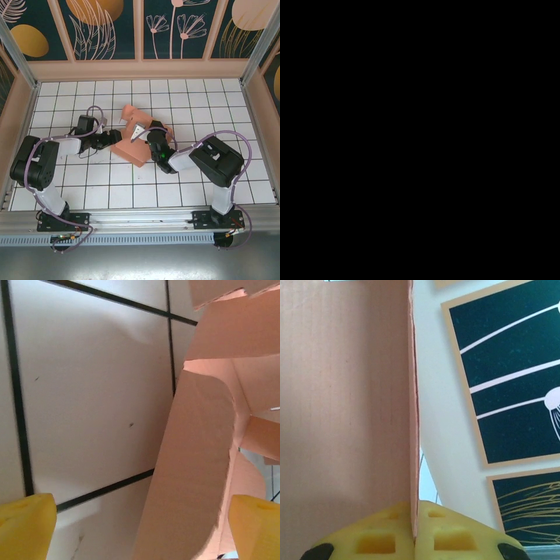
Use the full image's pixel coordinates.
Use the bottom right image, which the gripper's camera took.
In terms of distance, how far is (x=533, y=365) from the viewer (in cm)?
43.6

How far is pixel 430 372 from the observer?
0.464 metres

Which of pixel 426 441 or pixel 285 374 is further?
pixel 426 441

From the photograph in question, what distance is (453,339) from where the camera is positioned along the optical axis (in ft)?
1.425

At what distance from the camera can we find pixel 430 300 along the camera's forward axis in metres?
0.411

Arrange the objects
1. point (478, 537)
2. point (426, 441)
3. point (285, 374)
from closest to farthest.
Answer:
1. point (478, 537)
2. point (285, 374)
3. point (426, 441)

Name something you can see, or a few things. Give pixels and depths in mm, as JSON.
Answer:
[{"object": "upright panel", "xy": [302, 390], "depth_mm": 124}]

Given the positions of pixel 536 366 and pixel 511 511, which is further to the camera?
pixel 511 511

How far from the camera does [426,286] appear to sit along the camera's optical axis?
40.3 cm

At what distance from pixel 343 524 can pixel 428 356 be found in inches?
14.73

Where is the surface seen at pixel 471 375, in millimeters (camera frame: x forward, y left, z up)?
(459, -89, 77)

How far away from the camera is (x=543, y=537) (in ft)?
1.986

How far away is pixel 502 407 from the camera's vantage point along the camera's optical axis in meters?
0.476

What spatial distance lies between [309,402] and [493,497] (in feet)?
1.735

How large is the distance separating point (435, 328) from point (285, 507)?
0.374 meters

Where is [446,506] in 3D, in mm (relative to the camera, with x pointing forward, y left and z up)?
(585, -58, -194)

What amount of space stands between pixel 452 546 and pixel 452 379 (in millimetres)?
410

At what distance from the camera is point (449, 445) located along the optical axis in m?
0.527
